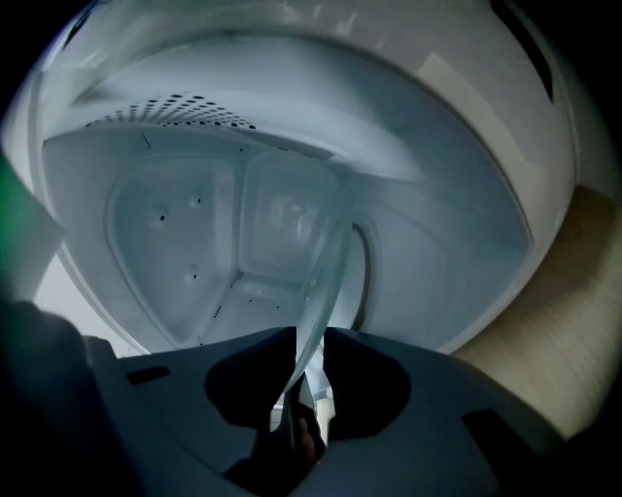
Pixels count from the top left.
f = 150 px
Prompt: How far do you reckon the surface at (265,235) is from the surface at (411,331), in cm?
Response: 29.4

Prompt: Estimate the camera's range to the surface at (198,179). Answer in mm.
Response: 152

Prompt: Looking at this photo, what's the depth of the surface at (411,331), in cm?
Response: 7.0

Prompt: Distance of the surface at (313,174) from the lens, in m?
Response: 0.233

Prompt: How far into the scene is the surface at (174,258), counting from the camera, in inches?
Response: 6.0

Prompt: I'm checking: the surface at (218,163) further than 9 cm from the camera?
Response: yes

